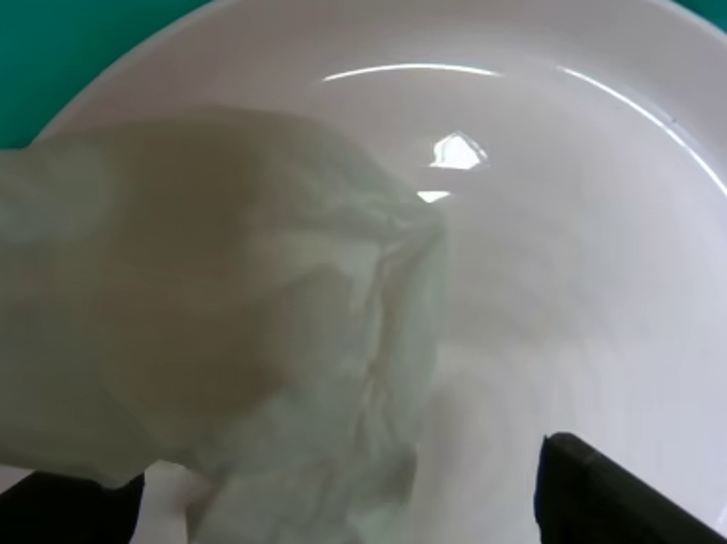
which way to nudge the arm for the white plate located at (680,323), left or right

Right

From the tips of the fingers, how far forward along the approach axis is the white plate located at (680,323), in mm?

About 36 mm

